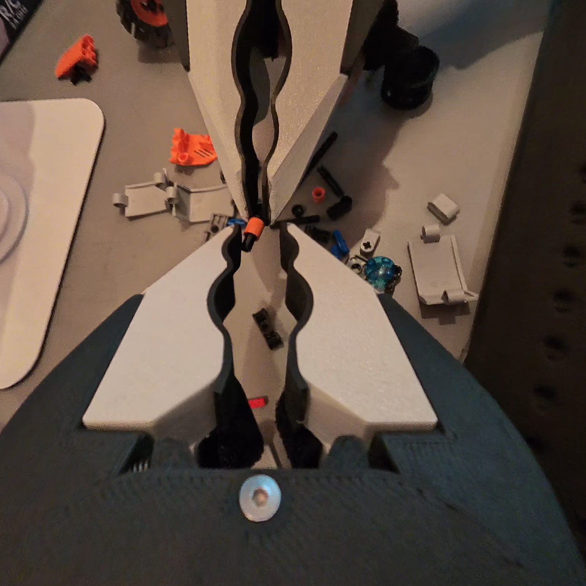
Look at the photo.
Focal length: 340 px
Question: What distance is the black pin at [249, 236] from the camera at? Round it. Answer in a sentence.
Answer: Seen from the camera, the black pin at [249, 236] lies at a depth of 14cm.

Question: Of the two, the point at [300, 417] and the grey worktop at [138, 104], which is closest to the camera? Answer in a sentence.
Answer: Of the point at [300, 417] and the grey worktop at [138, 104], the lower depth value goes to the point at [300, 417].

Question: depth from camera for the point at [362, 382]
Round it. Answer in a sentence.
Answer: Judging by eye, the point at [362, 382] is 7cm from the camera.

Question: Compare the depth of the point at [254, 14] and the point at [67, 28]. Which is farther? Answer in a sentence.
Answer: Comparing the point at [67, 28] and the point at [254, 14], the more distant object is the point at [67, 28].

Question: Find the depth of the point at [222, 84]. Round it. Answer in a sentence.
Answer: The depth at the point at [222, 84] is 12cm.

